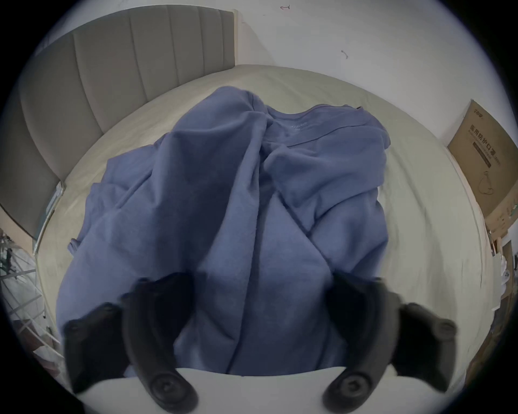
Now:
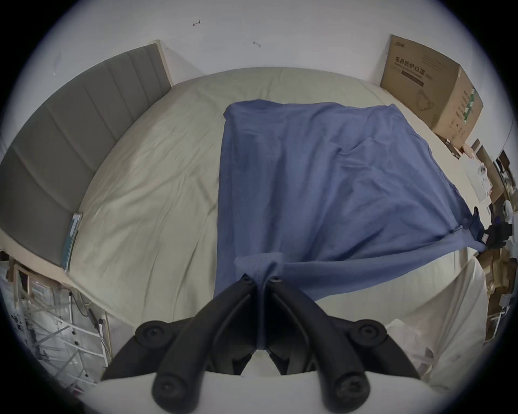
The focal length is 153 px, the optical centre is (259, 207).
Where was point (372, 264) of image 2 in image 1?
out of view
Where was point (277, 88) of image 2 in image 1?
[374, 114]
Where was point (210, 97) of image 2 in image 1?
[289, 88]
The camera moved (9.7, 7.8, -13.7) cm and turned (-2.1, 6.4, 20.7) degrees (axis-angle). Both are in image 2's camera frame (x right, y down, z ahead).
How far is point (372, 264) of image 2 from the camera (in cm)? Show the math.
Same point in image 1: out of view, so can't triangulate
Estimated depth ≈ 12.7 cm
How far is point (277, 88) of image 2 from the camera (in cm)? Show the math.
Same point in image 1: (374, 114)
Lens distortion: too large to triangulate
Estimated depth ≈ 42.5 cm
